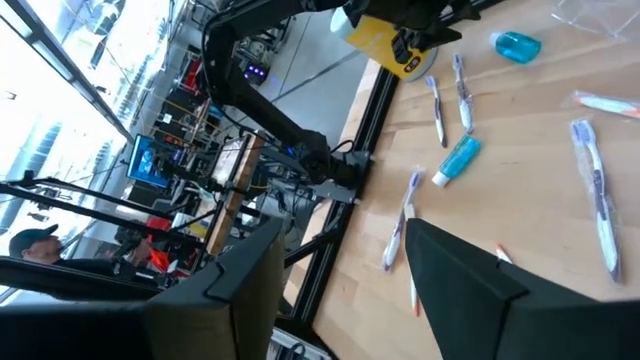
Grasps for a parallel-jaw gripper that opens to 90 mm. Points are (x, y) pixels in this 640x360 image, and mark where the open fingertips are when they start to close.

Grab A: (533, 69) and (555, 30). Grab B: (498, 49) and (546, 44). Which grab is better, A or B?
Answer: B

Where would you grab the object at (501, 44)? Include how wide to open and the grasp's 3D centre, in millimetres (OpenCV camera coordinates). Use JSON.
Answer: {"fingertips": [[507, 66], [529, 33]], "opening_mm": 54, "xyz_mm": [310, -196, 497]}

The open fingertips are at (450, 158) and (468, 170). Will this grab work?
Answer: Yes

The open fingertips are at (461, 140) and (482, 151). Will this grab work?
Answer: Yes

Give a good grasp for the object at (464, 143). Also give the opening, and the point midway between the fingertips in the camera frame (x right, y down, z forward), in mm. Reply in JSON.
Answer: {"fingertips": [[467, 132], [479, 162]], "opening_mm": 67, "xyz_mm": [244, -48, 510]}

